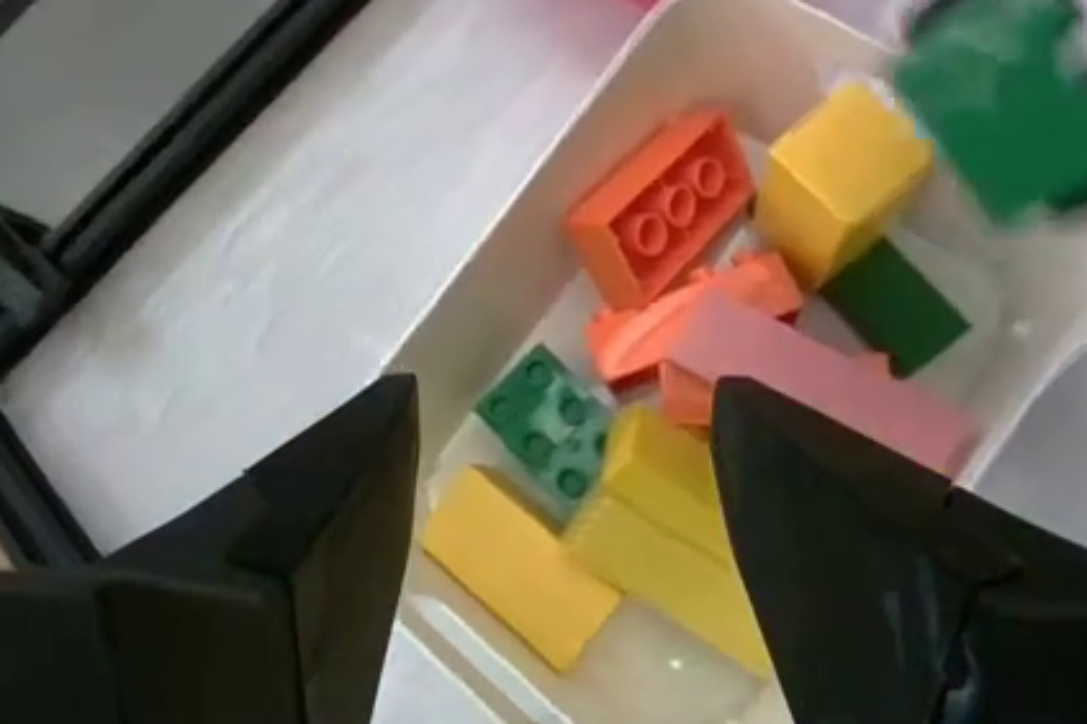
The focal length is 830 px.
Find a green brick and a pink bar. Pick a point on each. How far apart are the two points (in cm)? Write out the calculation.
Green brick: at (882, 296), depth: about 26.1 cm
Pink bar: at (738, 340), depth: about 23.4 cm
Offset across the image: about 5.6 cm
Depth offset = 26.1 - 23.4 = 2.7 cm
Total distance = sqrt(offset across the image^2 + depth offset^2) = sqrt(5.6^2 + 2.7^2) = 6.2 cm
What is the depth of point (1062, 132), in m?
0.121
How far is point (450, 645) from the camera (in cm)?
23.0
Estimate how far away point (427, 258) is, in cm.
32.1
